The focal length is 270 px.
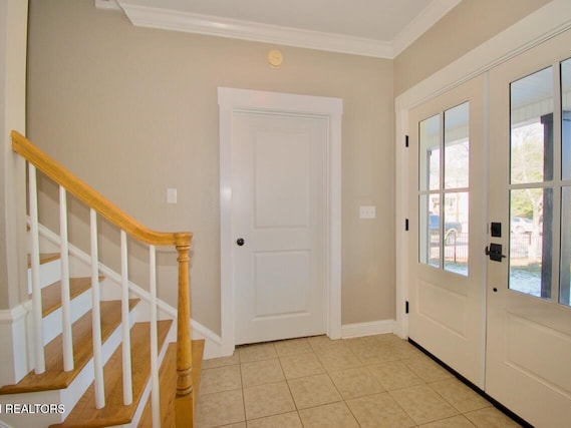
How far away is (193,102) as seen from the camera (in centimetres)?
217

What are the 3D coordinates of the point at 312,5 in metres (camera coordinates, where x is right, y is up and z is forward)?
(0.20, 1.53, 1.98)

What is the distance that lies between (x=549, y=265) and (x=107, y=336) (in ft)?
7.84

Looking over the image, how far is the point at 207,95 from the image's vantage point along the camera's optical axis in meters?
2.19

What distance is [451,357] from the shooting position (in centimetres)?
192

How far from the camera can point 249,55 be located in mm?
2246

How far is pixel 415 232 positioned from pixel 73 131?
277 centimetres

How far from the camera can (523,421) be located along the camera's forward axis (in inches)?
56.3

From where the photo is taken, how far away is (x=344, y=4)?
1.97 meters

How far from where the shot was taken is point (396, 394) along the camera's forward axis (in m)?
1.72

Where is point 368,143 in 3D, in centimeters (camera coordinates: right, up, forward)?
(78, 65, 248)

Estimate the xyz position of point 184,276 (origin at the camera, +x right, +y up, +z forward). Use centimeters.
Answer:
(-47, -29, 130)

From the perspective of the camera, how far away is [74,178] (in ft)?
4.08

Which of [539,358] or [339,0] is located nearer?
[539,358]

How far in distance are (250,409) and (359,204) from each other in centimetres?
175

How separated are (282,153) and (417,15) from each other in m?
1.49

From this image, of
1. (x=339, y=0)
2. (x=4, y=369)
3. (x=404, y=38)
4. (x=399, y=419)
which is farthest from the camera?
(x=404, y=38)

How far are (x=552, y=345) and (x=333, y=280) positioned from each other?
1.44 meters

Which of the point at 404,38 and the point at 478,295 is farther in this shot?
the point at 404,38

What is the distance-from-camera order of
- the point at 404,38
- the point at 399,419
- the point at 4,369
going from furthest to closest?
the point at 404,38, the point at 399,419, the point at 4,369

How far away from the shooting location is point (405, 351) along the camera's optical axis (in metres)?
2.23

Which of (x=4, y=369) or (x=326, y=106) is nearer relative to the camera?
(x=4, y=369)

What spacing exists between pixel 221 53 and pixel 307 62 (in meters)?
0.72
